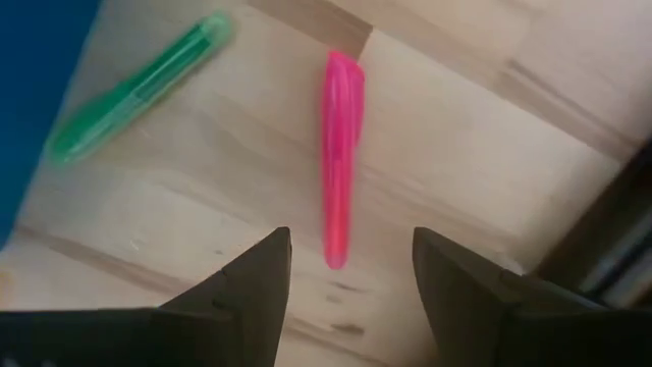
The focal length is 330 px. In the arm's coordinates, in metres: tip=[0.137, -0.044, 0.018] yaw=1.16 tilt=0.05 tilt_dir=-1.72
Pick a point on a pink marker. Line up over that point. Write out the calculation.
Pink marker: at (342, 102)
Spot straight below the gripper: (351, 205)
Error right in the image ≈ -0.005 m
Error up in the image ≈ 0.041 m
Image right, in the arm's axes = (cos(yaw), sin(yaw)) = (cos(1.16), sin(1.16)) = (0.399, 0.917)
Image up, in the arm's axes = (-sin(yaw), cos(yaw)) = (-0.917, 0.399)
Move = error right · image right + error up · image up = -0.005 · (0.399, 0.917) + 0.041 · (-0.917, 0.399) = (-0.040, 0.012) m
Target = tip + move = (0.137, -0.044) + (-0.040, 0.012) = (0.097, -0.032) m
Length of the move = √((-0.040)² + 0.012²) = 0.042 m
Lined up before the move (within 0.02 m)? 0.042 ≥ 0.02, so no
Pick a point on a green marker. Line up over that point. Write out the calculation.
Green marker: at (112, 110)
Spot straight below the gripper: (351, 205)
Error right in the image ≈ -0.091 m
Error up in the image ≈ 0.039 m
Image right, in the arm's axes = (cos(yaw), sin(yaw)) = (cos(1.16), sin(1.16)) = (0.399, 0.917)
Image up, in the arm's axes = (-sin(yaw), cos(yaw)) = (-0.917, 0.399)
Move = error right · image right + error up · image up = -0.091 · (0.399, 0.917) + 0.039 · (-0.917, 0.399) = (-0.072, -0.068) m
Target = tip + move = (0.137, -0.044) + (-0.072, -0.068) = (0.065, -0.112) m
Length of the move = √((-0.072)² + (-0.068)²) = 0.099 m
Lined up before the move (within 0.02 m)? 0.099 ≥ 0.02, so no
